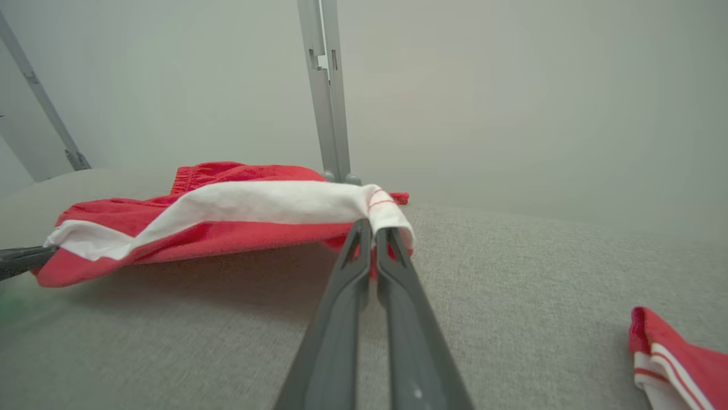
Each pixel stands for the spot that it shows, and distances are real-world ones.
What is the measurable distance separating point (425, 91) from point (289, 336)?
1.579ft

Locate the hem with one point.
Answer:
[378, 213]

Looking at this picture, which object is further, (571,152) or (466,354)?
(571,152)

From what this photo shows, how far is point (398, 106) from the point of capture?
1.821 ft

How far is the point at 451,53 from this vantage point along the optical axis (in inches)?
18.68

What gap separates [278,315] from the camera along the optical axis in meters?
0.20

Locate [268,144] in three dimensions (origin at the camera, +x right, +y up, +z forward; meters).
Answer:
(-0.242, 0.151, 0.721)

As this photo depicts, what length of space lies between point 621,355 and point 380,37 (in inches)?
20.94

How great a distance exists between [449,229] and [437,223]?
13 millimetres

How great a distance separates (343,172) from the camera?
27.16 inches

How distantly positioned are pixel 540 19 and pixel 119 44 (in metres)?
0.96

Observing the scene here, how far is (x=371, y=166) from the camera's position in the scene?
652 mm

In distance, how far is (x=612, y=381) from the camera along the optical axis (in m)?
0.15

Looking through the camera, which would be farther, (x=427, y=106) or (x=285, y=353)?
(x=427, y=106)

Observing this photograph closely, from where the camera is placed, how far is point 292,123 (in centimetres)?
66.2

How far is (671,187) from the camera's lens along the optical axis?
1.506 feet

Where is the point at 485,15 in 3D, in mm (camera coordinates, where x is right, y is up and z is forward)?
(194, 295, 431)

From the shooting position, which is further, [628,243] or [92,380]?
[628,243]
